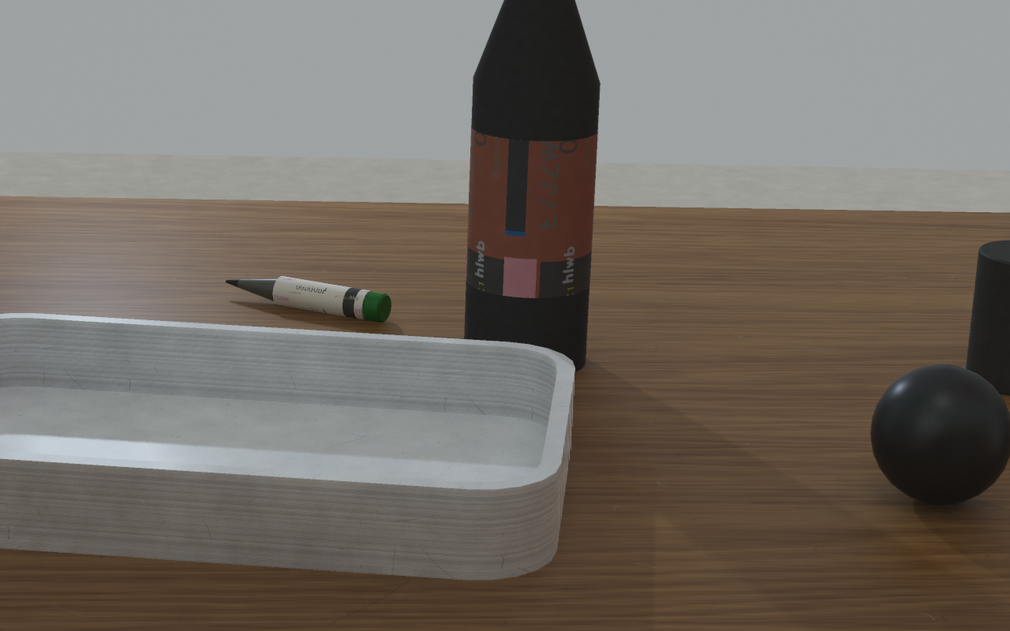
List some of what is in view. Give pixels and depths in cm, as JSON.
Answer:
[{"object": "ball", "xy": [941, 434], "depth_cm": 78.3}]

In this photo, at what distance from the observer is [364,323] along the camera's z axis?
102.5 centimetres

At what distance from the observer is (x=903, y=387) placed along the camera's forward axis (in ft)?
2.62

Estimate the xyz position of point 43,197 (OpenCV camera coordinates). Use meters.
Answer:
(-0.292, -0.074, 1.260)

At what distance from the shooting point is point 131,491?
0.72m

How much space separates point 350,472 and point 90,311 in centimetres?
27.0

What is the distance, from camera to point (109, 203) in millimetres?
1251

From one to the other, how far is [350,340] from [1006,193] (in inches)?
189.66

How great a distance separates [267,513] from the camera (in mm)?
722

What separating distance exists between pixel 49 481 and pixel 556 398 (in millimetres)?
208

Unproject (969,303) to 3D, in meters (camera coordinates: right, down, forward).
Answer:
(0.258, -0.007, 1.107)

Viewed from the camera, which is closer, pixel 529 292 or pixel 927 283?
pixel 529 292

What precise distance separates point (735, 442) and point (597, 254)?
320 millimetres

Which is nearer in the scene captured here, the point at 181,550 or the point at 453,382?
the point at 181,550

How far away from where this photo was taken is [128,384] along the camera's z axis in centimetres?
89.8

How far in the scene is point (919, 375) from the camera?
0.80 m

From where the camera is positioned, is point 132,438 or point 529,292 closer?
point 132,438

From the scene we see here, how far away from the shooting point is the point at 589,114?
3.039 feet
